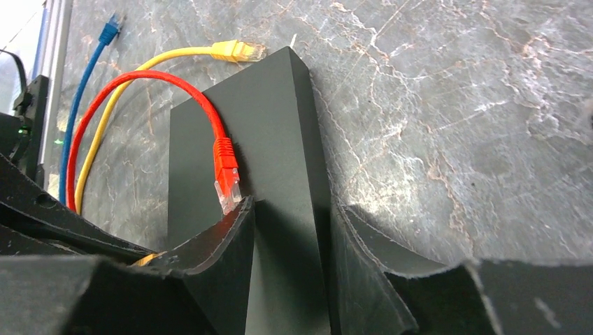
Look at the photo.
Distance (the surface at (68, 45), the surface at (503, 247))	55 centimetres.
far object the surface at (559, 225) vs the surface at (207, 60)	The surface at (207, 60).
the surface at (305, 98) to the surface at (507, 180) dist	10 centimetres.
